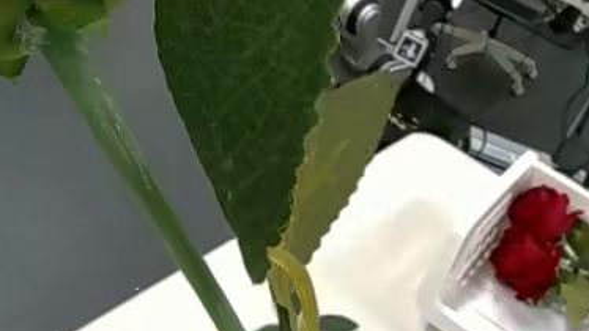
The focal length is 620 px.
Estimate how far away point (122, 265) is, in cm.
163.5
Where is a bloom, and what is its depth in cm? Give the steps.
Position in the image: (520, 262)
Edge pixels: (493, 251), (556, 279)
Apparent size = √((556 - 493)² + (279 - 251)²) = 69 px
True size ≈ 7.5 cm
Distance from the camera = focal length × true size / apparent size = 620 × 7.5 / 69 = 67.4 cm
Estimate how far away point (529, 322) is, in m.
0.684
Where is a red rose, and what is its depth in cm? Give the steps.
Position in the image: (544, 216)
Edge pixels: (519, 195), (569, 230)
Apparent size = √((569 - 519)² + (230 - 195)²) = 61 px
True size ≈ 6.9 cm
Distance from the camera = focal length × true size / apparent size = 620 × 6.9 / 61 = 70.1 cm
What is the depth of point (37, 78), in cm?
221.2
